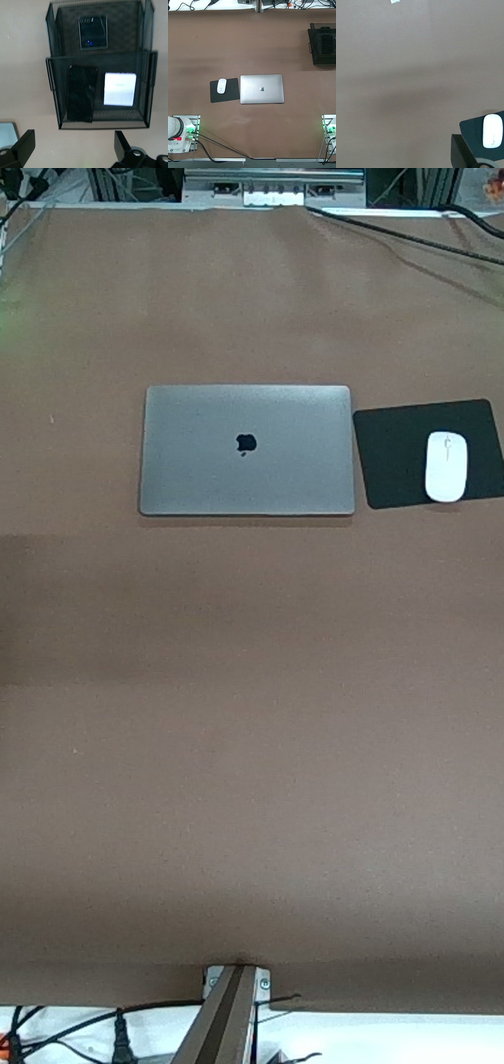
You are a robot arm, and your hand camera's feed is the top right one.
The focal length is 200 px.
Determine whether the mouse located at <492, 131> is narrower than 9.1 centimetres. Return a boolean.

True

Estimate how far from the lens the mouse located at <492, 131> is. I need it in cm.

About 61.4 centimetres.

